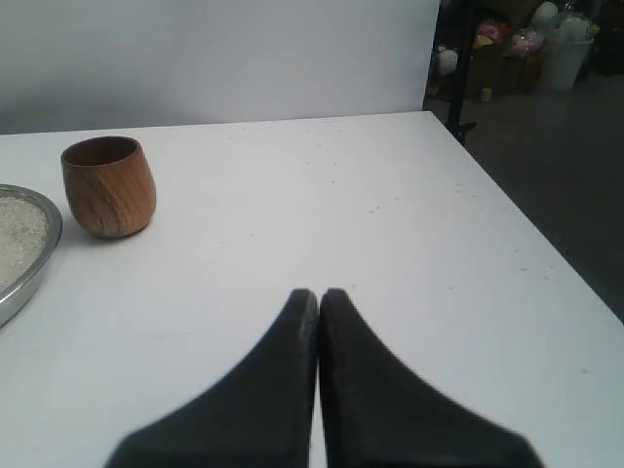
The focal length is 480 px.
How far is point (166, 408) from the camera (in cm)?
30.2
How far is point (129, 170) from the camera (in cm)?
41.9
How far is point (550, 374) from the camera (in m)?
0.323
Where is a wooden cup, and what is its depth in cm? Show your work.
Pixel: (108, 186)
Edges: (100, 136), (119, 238)
Size in the image = √((119 − 100)² + (238 − 136)²) = 104 px
True size ≈ 9.8 cm
Depth = focal length × true size / size in the image = 480 × 9.8 / 104 = 45.2 cm
